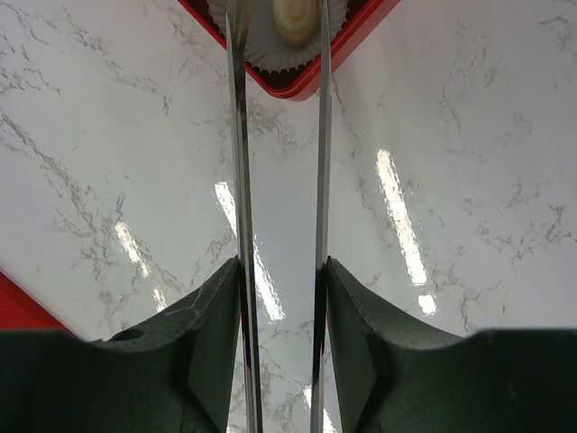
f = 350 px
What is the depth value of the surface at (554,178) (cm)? Looks like 21.8cm.
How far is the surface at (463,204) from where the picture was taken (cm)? Roughly 23.1cm.
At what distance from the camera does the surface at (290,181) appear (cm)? Approximately 24.7cm.
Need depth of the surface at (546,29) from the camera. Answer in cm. It's roughly 19.8cm from the lens.
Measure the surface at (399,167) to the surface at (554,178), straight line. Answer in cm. Somewhere around 9.4cm.
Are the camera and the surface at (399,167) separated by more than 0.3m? no
